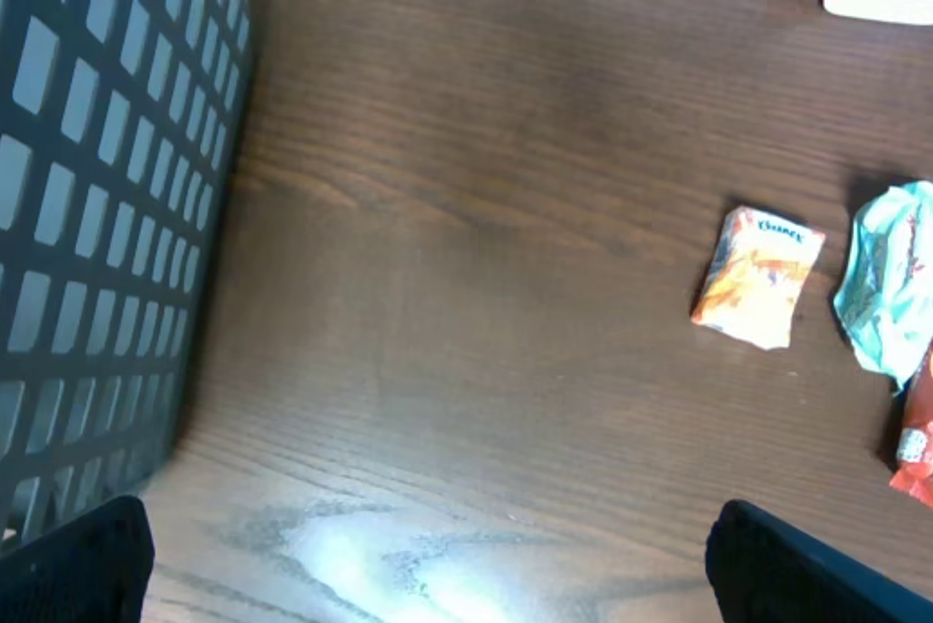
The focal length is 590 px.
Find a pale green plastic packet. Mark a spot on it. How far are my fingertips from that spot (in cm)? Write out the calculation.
Where the fingertips would meet: at (418, 533), depth ≈ 9.5 cm
Pale green plastic packet: at (892, 297), depth ≈ 33.0 cm
Forward = object depth − fingertip depth = 33.0 − 9.5 = 23.5 cm
Right of the fingertips ≈ 26.7 cm
Down from the fingertips ≈ -5.0 cm
Straight-line distance = √(forward² + right² + down²) = √(23.5² + 26.7² + (-5.0)²) = 35.9 cm
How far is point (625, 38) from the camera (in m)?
0.39
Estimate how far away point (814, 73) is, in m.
0.38
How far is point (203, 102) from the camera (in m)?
0.30
